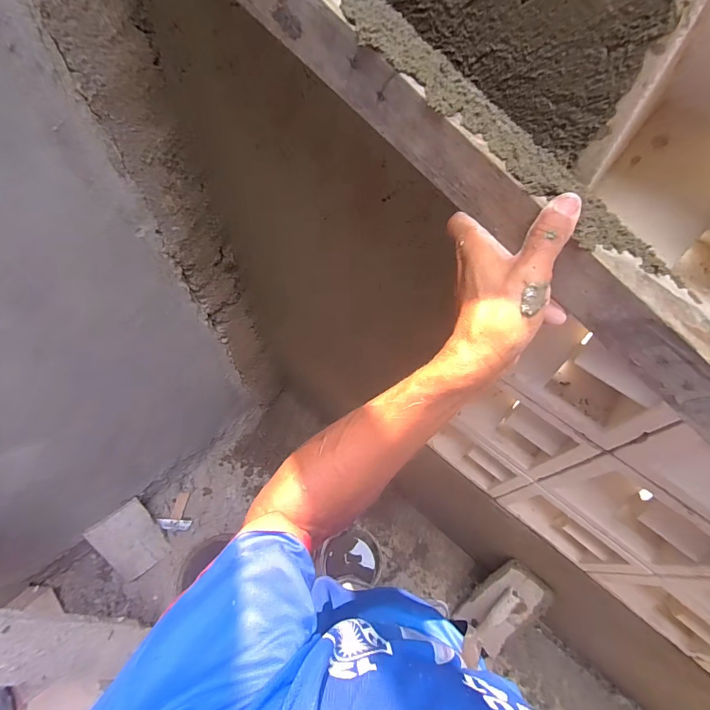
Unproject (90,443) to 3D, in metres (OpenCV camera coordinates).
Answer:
(-0.668, 0.222, 0.974)

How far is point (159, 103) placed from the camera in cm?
53.7

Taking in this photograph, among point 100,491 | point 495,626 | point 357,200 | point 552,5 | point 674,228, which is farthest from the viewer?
point 100,491

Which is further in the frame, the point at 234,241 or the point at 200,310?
the point at 200,310

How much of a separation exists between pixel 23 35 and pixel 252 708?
0.636 meters

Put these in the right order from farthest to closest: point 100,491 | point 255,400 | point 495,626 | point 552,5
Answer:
point 255,400 > point 100,491 > point 495,626 > point 552,5

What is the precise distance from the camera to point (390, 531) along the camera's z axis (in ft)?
4.280

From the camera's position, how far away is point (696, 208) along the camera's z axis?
273mm

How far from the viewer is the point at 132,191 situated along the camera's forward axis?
1.965 feet

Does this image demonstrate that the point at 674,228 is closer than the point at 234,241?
Yes

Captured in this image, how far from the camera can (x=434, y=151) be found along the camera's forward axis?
0.909ft

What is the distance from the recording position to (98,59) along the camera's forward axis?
1.518 feet

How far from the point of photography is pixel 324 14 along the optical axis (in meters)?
0.258

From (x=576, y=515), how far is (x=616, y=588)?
0.239 metres

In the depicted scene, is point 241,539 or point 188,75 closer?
point 241,539

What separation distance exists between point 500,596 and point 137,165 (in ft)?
4.007

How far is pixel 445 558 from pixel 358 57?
136.4cm

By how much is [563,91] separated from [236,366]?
102.8 cm

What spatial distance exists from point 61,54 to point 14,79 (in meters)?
0.057

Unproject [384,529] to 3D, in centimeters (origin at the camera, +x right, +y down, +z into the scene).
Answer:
(10.1, 59.2, 130.7)

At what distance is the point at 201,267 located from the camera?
79.2 centimetres

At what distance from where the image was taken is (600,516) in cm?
58.3

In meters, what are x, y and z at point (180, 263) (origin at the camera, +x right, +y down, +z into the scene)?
(-0.340, -0.177, 0.751)
